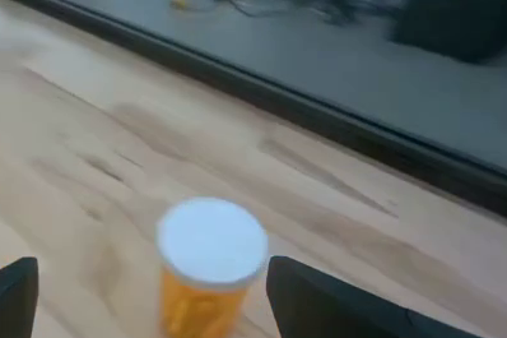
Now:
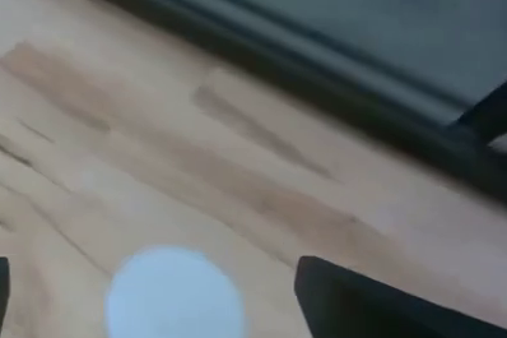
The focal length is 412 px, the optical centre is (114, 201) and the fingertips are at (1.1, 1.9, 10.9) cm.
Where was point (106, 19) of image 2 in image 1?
[196, 92]
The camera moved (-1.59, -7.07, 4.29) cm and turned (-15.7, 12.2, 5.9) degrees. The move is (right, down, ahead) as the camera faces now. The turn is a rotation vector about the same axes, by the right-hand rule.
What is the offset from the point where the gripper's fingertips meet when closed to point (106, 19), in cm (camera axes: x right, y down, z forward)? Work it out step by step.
Same point in image 1: (196, 92)
Lens distortion: small
Corrected for the turn = (196, 92) rotated by (15.7, -12.2, -5.9) degrees = (92, -43)
Shift in y = -43 - 19 = -62 px
Pixels from centre = -43 - 201 = -244 px
Depth = (focal length · move down - pixels from centre · move ahead) / shift = (412 · (-7.07) - (-244) · 4.29) / (-62) = (-2912.84 - (-1046.76)) / (-62) = -1866.08 / (-62) = 30.1 cm
Right of the camera = (x - centre x) · depth / focal length = (106 - 114) · 30.1 / 412 = -0.6 cm
Down from the camera = (y - centre y) · depth / focal length = (19 - 201) · 30.1 / 412 = -13.3 cm
Offset = (right, down, depth) - fingertips = (-0.6, -13.3, 30.1) - (1.1, 1.9, 10.9) = (-1.7, -15.2, 19.2) cm
Between the fingers? no
